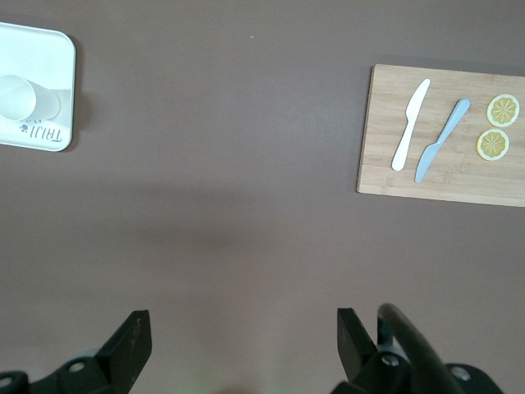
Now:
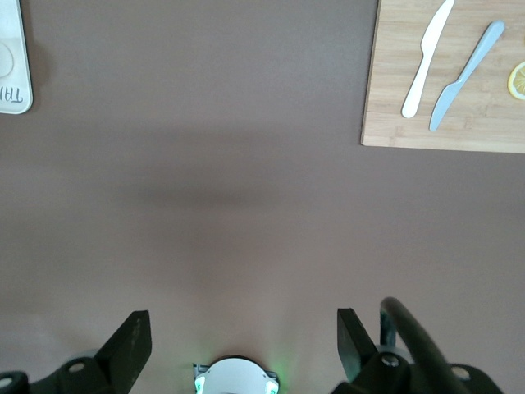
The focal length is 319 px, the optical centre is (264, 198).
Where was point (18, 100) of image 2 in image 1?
[57, 140]
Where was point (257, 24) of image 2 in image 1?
[272, 89]
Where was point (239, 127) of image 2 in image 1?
[252, 172]
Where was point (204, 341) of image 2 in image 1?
[202, 379]
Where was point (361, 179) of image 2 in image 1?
[357, 222]
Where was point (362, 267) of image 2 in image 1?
[358, 305]
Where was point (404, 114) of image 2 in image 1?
[393, 167]
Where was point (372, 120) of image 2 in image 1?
[366, 171]
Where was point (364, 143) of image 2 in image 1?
[360, 190]
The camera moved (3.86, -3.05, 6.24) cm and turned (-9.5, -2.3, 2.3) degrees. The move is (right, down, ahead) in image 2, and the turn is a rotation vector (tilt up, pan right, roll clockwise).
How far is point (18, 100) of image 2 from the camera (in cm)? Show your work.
In image 1: (57, 140)
Lens distortion: small
Corrected for the turn = (57, 140) rotated by (9.5, 2.3, -2.3) degrees = (63, 94)
Shift in x = 63 − 18 = 45 px
Pixels from centre = 63 − 264 = -201 px
Depth = (focal length × move right − pixels from centre × move ahead) / shift = (319 × 3.86 − (-201) × 6.24) / 45 = (1231.34 − (-1254.24)) / 45 = 2485.58 / 45 = 55.2 cm
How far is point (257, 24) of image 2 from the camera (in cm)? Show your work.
In image 1: (272, 89)
Lens distortion: small
Corrected for the turn = (272, 89) rotated by (9.5, 2.3, -2.3) degrees = (280, 25)
Shift in x = 280 − 257 = 23 px
Pixels from centre = 280 − 264 = 16 px
Depth = (focal length × move right − pixels from centre × move ahead) / shift = (319 × 3.86 − 16 × 6.24) / 23 = (1231.34 − 99.84) / 23 = 1131.5 / 23 = 49.2 cm
